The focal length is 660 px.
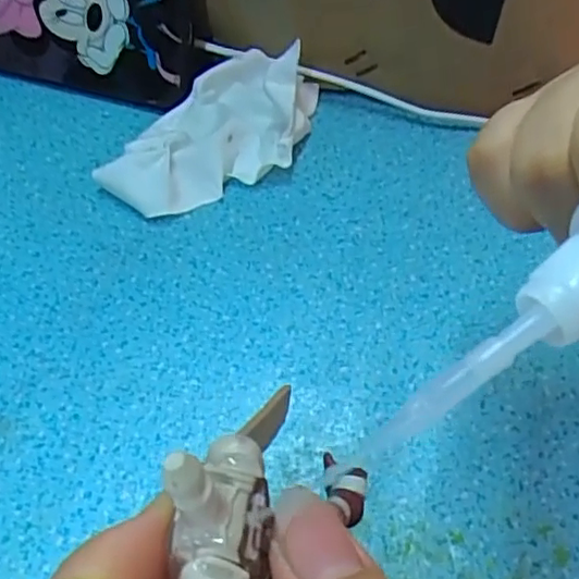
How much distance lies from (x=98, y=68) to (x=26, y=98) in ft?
0.143

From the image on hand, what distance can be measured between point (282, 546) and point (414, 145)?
0.844 ft

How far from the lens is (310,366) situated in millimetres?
244

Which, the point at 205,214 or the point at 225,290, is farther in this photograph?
the point at 205,214

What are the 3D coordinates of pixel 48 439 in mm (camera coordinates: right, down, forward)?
(-82, 51, 221)

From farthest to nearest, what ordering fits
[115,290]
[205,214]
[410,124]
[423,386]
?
[410,124], [205,214], [115,290], [423,386]

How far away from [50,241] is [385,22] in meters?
0.178

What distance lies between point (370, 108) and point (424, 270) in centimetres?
11.2

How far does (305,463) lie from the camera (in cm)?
21.8

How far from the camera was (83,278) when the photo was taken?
270mm

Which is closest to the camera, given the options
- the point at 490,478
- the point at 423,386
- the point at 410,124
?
the point at 490,478

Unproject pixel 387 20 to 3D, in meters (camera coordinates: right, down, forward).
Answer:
(0.044, -0.121, 0.309)

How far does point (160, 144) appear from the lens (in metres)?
0.299

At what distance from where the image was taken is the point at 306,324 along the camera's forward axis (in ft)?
0.844

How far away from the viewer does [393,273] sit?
0.274m

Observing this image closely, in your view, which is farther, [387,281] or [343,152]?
[343,152]

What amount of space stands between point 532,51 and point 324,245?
13.0 cm

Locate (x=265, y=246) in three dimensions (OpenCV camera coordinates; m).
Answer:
(-0.010, -0.018, 0.284)

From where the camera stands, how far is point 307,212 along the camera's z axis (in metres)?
0.299

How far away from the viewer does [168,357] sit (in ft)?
0.805

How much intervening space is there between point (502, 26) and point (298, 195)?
0.375 ft

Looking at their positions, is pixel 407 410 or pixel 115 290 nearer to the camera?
pixel 407 410

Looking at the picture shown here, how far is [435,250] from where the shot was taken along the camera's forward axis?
0.934 ft
